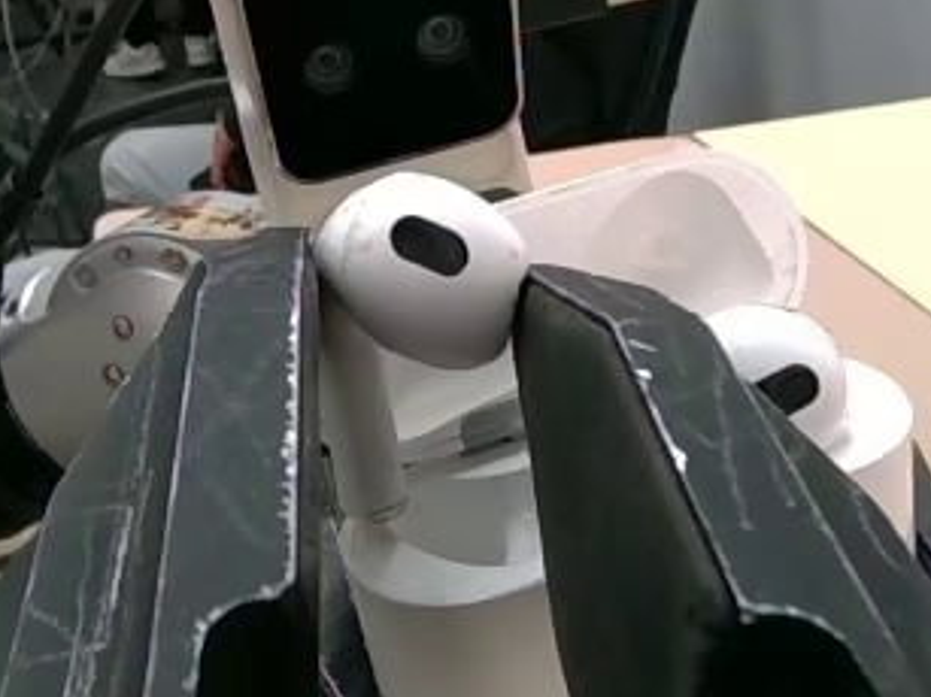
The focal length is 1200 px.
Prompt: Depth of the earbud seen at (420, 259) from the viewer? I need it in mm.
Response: approximately 97 millimeters

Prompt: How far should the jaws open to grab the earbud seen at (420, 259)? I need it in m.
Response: approximately 0.018 meters

